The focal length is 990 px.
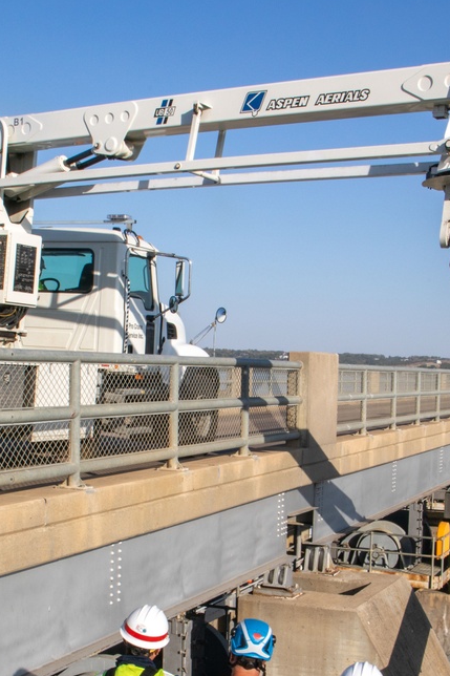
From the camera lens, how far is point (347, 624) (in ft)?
28.4

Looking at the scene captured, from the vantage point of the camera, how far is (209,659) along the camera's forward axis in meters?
9.00

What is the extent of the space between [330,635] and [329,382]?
2.85 meters

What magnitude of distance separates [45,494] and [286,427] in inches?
185

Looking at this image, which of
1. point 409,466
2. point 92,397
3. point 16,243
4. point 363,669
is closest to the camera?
point 363,669

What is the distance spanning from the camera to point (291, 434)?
982 cm

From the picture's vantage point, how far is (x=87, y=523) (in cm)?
578

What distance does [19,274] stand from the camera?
9328 mm

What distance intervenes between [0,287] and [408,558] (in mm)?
9176

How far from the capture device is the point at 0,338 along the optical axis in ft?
30.9

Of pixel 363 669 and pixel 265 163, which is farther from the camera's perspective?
pixel 265 163

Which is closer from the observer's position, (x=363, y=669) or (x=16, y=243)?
(x=363, y=669)

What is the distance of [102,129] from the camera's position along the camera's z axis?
10207 mm

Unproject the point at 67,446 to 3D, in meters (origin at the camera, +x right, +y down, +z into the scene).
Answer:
(-1.01, 0.70, 6.24)

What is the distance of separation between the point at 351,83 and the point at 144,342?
4.41m

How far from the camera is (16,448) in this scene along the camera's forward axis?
6.52 m

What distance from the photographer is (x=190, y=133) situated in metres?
9.83

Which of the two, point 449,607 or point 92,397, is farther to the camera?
point 449,607

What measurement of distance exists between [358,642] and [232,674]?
171 inches

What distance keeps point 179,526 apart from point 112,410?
137 cm

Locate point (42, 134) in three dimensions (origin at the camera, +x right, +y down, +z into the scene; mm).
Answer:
(-1902, -2092, 10413)

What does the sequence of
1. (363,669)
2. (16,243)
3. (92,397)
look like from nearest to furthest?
(363,669), (92,397), (16,243)

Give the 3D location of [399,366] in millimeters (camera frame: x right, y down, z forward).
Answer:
(2546, 440, 14571)
